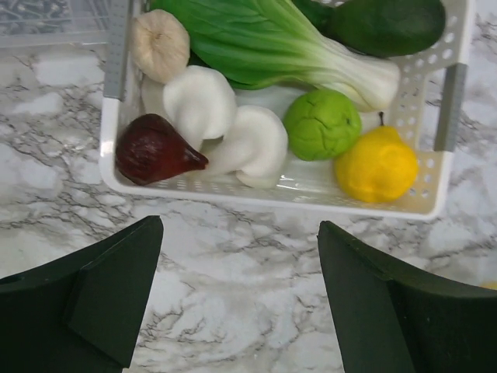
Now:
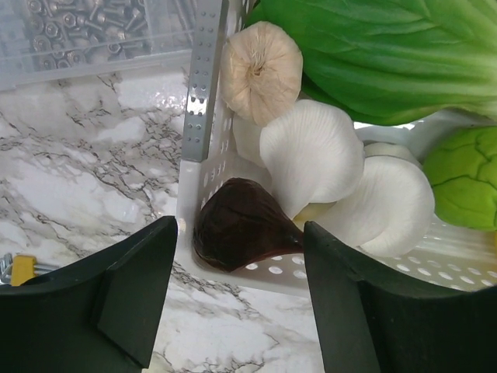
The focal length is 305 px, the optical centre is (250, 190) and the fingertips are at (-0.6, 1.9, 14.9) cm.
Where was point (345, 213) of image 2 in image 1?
[229, 145]
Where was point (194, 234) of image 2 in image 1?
[116, 155]
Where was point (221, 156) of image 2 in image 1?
[134, 113]
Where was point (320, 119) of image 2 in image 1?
[204, 77]
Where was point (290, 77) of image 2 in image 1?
[180, 44]
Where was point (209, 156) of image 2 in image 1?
[124, 101]
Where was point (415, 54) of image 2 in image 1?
[258, 36]
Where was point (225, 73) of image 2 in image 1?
[134, 40]
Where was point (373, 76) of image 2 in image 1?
[236, 51]
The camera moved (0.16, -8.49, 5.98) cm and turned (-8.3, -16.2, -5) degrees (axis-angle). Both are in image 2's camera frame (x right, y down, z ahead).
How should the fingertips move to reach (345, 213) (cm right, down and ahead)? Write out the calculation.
Match in image 1: (229, 145)
Lens distortion: small
Without the rotation = (229, 145) rotated by (8.3, 16.2, 5) degrees = (323, 99)
Shift in y = 99 - 213 = -114 px
Pixels from centre = 99 - 190 = -91 px
Depth = (focal length · move down - pixels from centre · move ahead) / shift = (305 · (-8.49) - (-91) · 5.98) / (-114) = (-2589.45 - (-544.18)) / (-114) = -2045.27 / (-114) = 17.9 cm
Right of the camera = (x - centre x) · depth / focal length = (345 - 250) · 17.9 / 305 = 5.6 cm
Down from the camera = (y - centre y) · depth / focal length = (213 - 190) · 17.9 / 305 = 1.3 cm
Offset = (right, down, depth) - fingertips = (5.6, 1.3, 17.9) - (-0.6, 1.9, 14.9) = (6.2, -0.6, 3.0) cm
Between the fingers? no
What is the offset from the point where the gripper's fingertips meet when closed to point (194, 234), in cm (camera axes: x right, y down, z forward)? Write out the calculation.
Match in image 1: (116, 155)
Lens distortion: small
Without the rotation = (116, 155) rotated by (8.3, 16.2, 5) degrees = (213, 106)
Shift in y = 106 - 234 = -128 px
Pixels from centre = 106 - 190 = -84 px
Depth = (focal length · move down - pixels from centre · move ahead) / shift = (305 · (-8.49) - (-84) · 5.98) / (-128) = (-2589.45 - (-502.32)) / (-128) = -2087.13 / (-128) = 16.3 cm
Right of the camera = (x - centre x) · depth / focal length = (194 - 250) · 16.3 / 305 = -3.0 cm
Down from the camera = (y - centre y) · depth / focal length = (234 - 190) · 16.3 / 305 = 2.4 cm
Offset = (right, down, depth) - fingertips = (-3.0, 2.4, 16.3) - (-0.6, 1.9, 14.9) = (-2.4, 0.5, 1.4) cm
Between the fingers? maybe
